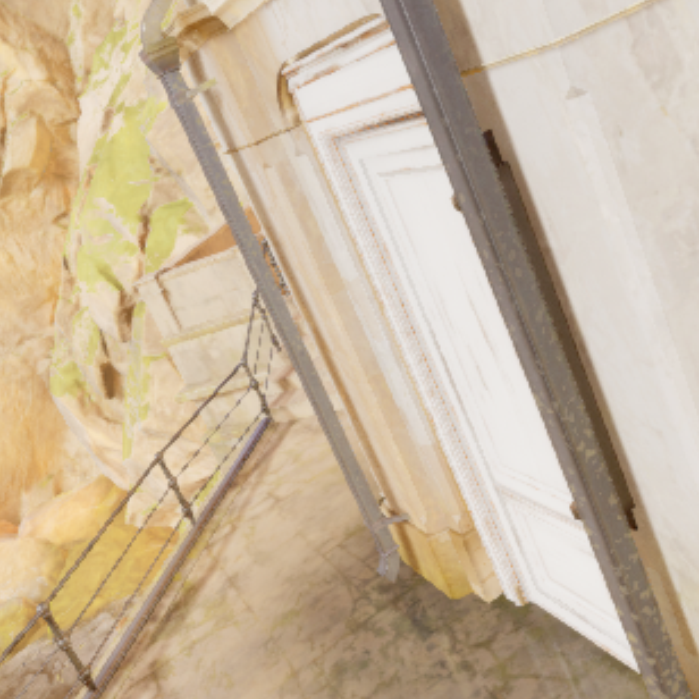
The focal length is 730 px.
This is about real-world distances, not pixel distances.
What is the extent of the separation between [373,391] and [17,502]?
987 inches

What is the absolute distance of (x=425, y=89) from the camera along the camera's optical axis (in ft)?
8.17

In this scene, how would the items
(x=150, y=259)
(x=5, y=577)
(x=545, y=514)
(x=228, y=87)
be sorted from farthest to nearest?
1. (x=5, y=577)
2. (x=150, y=259)
3. (x=545, y=514)
4. (x=228, y=87)

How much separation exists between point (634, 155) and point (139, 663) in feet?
20.0

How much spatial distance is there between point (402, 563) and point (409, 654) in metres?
1.01

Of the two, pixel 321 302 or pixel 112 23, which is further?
pixel 112 23

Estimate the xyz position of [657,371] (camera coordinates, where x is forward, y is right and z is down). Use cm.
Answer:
(281, 108, 6)

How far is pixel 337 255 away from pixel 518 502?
6.67 feet

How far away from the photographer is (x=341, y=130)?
4.21m

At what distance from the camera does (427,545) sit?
5.85 m

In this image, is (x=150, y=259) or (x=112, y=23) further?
(x=112, y=23)

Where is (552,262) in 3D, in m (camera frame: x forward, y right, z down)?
(2.94, 0.77, -0.35)

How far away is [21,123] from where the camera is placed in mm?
21440

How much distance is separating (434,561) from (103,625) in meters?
19.7

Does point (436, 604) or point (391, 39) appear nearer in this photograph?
point (391, 39)

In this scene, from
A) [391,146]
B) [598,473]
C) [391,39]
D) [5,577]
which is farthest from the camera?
[5,577]

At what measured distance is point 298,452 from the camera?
9.18 metres

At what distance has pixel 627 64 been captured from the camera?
2406 millimetres

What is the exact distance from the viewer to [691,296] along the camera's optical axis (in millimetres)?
2692

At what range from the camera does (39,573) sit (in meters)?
23.7

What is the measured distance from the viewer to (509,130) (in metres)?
2.73

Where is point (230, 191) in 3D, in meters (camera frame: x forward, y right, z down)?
(4.95, -0.85, -1.11)

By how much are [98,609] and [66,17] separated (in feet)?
62.0
